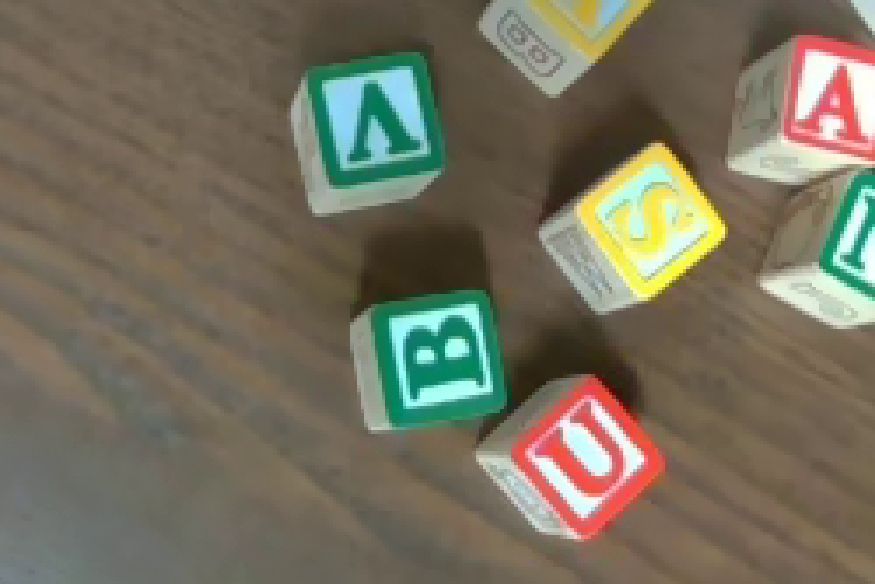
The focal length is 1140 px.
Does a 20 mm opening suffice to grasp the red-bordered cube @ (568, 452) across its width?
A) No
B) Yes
A
